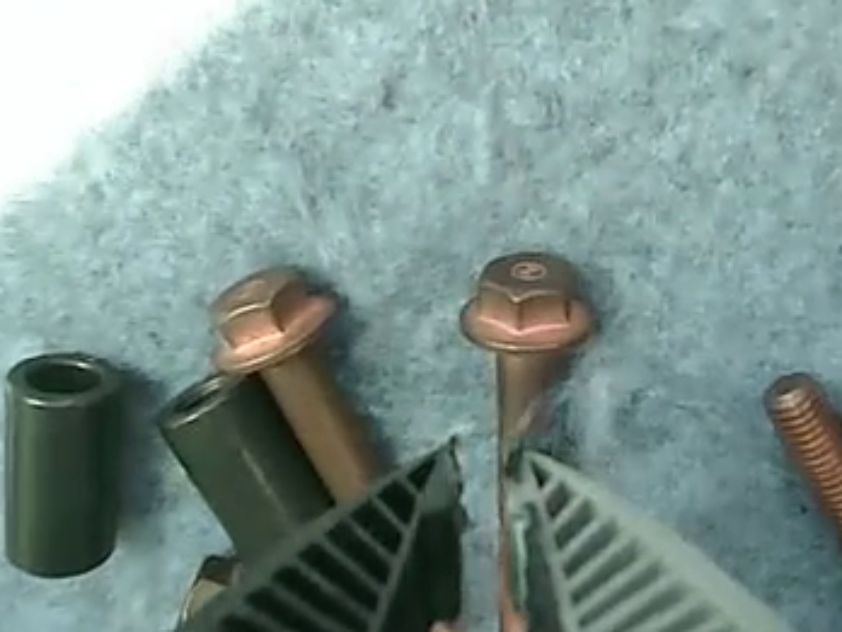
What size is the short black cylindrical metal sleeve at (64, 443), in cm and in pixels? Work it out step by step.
Actual size ≈ 3.7 cm
Edges: (64, 354), (64, 575)
Size in the image = 575 − 354 = 221 px
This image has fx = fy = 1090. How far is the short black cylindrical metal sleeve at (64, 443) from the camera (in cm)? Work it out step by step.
Depth = focal length × actual size / size in the image = 1090 × 3.7 / 221 = 18.2 cm
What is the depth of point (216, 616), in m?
0.100
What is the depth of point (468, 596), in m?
0.199
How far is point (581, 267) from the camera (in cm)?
17.5
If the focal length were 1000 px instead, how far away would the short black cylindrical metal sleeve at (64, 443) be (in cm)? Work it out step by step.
Depth = focal length × actual size / size in the image = 1000 × 3.7 / 221 = 16.7 cm
